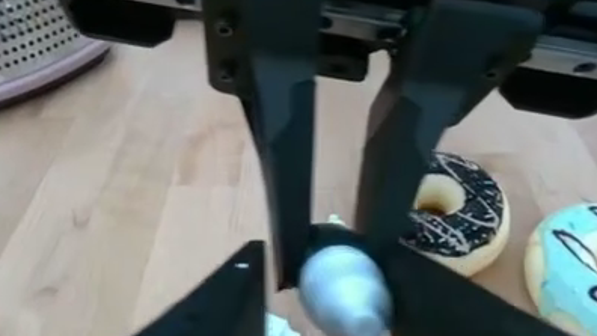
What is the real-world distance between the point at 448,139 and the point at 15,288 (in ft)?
0.962

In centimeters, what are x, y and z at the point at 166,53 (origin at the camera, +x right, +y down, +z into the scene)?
(-12.3, -10.6, 44.8)

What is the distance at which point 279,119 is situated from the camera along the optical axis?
122 mm

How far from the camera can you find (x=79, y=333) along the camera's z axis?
0.252 meters

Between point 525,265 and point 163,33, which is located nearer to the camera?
point 163,33

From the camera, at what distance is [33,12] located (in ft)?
1.264

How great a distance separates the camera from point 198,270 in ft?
0.913

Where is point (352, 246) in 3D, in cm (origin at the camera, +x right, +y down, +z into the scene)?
(1.2, 1.8, 11.4)

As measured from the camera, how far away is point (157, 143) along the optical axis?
35.9cm

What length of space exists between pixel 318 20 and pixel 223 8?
0.97 inches

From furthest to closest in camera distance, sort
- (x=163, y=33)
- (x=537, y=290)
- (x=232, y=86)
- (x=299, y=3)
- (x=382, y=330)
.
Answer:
(x=537, y=290) > (x=163, y=33) > (x=232, y=86) > (x=299, y=3) > (x=382, y=330)

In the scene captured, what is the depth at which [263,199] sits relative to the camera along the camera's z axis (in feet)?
1.033

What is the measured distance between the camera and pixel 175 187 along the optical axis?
0.326 metres

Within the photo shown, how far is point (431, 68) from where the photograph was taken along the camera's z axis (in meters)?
0.126

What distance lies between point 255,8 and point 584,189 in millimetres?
274

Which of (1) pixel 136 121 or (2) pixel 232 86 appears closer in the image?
(2) pixel 232 86

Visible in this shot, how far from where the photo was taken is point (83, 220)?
0.308 meters

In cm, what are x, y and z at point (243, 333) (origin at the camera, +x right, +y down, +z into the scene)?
(-0.8, 2.5, 7.3)

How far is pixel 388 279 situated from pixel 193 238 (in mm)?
212

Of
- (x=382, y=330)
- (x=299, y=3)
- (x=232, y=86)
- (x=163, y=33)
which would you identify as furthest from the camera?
(x=163, y=33)

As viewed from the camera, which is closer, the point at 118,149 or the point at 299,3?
the point at 299,3

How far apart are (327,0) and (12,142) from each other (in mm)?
324

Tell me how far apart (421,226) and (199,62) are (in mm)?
264
